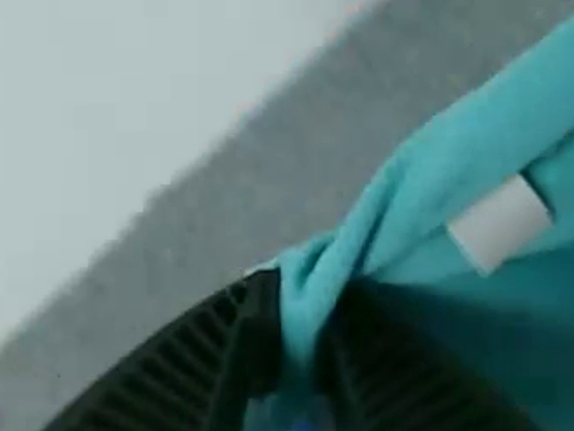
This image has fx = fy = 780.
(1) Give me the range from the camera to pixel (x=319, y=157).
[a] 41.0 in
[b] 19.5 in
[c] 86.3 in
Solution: b
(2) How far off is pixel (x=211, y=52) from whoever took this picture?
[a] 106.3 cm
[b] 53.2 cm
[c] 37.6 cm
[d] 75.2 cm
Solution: b
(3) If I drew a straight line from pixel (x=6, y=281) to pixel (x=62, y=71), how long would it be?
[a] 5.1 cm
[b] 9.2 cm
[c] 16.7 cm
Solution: c
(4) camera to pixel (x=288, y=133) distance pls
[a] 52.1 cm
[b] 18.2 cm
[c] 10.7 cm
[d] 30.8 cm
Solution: a
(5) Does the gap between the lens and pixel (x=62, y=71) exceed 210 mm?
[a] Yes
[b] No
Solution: a
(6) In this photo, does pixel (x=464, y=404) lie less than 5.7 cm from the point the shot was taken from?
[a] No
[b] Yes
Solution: a
